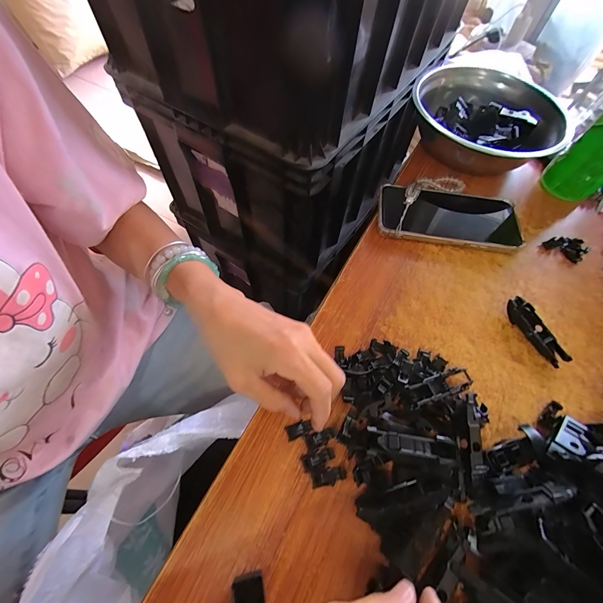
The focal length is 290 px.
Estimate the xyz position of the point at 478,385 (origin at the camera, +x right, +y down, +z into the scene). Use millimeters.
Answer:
(163, 78, 270)

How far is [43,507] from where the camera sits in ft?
1.007

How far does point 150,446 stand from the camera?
0.275 m

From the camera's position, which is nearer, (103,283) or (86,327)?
(86,327)

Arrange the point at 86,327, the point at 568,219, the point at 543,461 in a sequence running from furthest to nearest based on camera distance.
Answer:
the point at 568,219, the point at 86,327, the point at 543,461

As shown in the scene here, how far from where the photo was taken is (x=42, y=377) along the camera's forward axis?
247 millimetres

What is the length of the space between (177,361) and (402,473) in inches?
11.46

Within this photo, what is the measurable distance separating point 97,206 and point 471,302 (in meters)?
0.366

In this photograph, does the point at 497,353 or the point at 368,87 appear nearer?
the point at 497,353

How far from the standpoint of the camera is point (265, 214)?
0.593m

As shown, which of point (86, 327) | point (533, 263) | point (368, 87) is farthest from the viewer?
point (368, 87)

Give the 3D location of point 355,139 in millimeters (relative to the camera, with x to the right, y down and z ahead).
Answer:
(83, -248, 448)

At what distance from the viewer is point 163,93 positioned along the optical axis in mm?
416

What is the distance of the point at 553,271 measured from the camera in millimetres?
335

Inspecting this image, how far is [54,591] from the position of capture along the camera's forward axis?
24.0 cm

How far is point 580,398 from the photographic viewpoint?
27.1 centimetres

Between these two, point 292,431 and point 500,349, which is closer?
point 292,431

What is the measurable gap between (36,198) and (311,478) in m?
0.287

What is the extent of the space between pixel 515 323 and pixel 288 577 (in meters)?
0.298

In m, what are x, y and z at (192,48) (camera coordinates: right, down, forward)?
(-0.131, -0.304, 0.352)

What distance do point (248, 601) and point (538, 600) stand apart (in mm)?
178

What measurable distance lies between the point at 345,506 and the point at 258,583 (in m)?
0.074

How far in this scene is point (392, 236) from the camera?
34.1 cm
